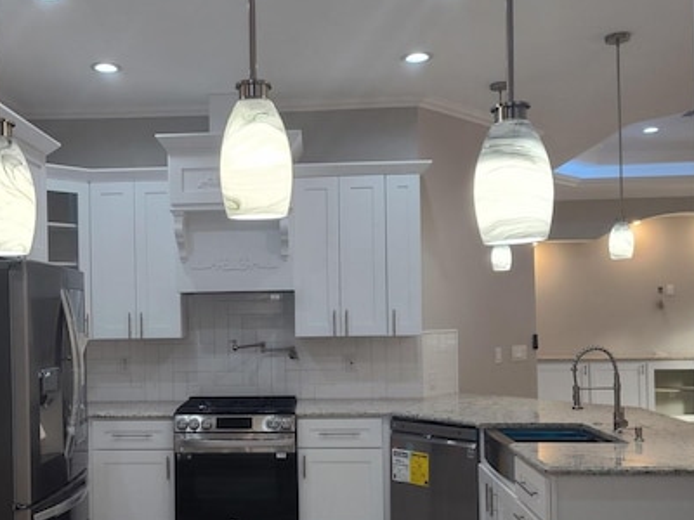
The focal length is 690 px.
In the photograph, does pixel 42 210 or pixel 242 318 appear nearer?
pixel 42 210

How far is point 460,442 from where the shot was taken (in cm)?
363

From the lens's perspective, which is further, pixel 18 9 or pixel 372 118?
pixel 372 118

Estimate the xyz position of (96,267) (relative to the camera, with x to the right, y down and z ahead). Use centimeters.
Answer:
(-158, 5, 420)

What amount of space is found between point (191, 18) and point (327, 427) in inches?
90.2

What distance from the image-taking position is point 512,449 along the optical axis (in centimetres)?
294

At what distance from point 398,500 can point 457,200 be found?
2.10 meters

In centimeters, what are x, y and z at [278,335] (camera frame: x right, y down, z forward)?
(-46, 50, 453)

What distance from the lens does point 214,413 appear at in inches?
150

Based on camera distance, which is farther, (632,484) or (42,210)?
(42,210)

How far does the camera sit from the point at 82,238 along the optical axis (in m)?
4.20

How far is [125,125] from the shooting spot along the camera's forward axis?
4.56m

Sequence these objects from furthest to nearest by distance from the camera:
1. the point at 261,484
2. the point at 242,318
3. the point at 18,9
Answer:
the point at 242,318
the point at 261,484
the point at 18,9

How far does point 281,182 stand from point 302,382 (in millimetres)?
3525

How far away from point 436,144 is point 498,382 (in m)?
1.78

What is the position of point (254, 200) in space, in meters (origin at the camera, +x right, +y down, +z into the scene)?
(-0.15, -0.10, 1.10)

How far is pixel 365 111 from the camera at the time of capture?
15.2 feet

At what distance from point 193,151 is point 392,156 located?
4.35 feet

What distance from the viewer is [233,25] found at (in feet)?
11.0

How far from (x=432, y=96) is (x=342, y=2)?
4.91 feet

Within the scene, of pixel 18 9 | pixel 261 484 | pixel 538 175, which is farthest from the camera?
pixel 261 484

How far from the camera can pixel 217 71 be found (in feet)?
13.0

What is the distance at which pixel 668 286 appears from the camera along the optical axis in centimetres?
837
